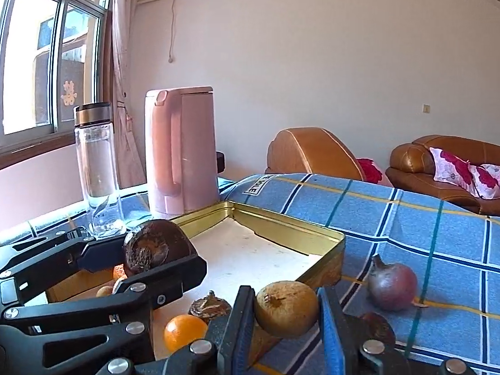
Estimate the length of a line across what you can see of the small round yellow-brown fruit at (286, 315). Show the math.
Real size ≈ 2.3 cm
Edge pixels: (286, 281), (286, 338)
Size in the image = 338 - 281 = 57 px
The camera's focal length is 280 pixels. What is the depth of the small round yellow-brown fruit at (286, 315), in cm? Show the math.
Distance from the camera = focal length × real size / size in the image = 280 × 2.3 / 57 = 11.3 cm
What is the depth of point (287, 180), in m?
0.486
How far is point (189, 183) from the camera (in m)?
0.445
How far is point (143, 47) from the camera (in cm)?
195.8
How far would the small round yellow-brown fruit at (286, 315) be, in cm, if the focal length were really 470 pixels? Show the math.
Distance from the camera = focal length × real size / size in the image = 470 × 2.3 / 57 = 19.0 cm
